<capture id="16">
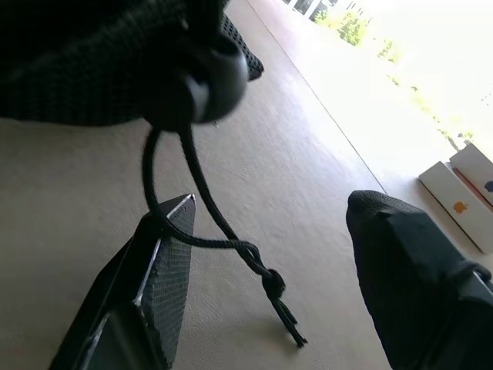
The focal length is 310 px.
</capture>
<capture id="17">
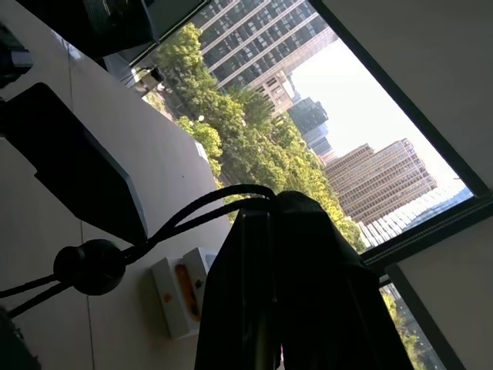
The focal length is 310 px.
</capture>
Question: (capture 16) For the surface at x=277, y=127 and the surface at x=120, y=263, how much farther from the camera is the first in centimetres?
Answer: 13.9 cm

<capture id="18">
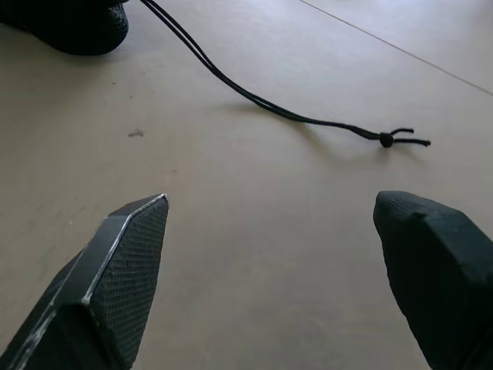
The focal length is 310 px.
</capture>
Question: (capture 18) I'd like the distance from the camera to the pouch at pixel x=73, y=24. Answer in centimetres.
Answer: 19.6 cm

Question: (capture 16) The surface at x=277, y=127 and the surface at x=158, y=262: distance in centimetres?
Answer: 15.6 cm

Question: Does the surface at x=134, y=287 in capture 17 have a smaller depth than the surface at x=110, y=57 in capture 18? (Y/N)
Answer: N

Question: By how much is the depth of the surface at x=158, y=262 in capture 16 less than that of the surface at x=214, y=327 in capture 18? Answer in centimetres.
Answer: 3.8 cm

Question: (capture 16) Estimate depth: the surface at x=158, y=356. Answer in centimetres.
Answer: 6.6 cm

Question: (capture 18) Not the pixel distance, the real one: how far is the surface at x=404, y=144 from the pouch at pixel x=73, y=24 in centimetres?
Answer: 22.0 cm

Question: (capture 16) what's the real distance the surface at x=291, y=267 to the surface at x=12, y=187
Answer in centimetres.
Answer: 10.3 cm

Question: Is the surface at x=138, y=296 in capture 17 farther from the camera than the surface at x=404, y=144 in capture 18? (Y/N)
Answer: Y

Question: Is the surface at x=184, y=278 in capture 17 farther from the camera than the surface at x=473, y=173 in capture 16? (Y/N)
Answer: Y

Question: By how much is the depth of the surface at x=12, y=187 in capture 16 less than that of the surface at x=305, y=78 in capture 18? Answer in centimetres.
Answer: 12.7 cm

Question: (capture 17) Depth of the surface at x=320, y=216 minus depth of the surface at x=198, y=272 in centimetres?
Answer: -27.9 cm

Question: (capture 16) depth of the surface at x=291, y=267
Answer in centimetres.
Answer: 13.0 cm

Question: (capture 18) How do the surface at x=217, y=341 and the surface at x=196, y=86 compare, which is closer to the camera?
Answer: the surface at x=217, y=341

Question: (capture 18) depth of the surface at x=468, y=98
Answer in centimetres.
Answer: 20.8 cm

